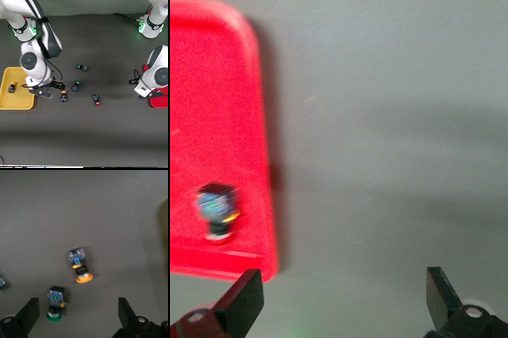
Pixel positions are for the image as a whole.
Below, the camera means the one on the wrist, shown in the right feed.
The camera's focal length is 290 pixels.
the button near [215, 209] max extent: 2.7 inches.
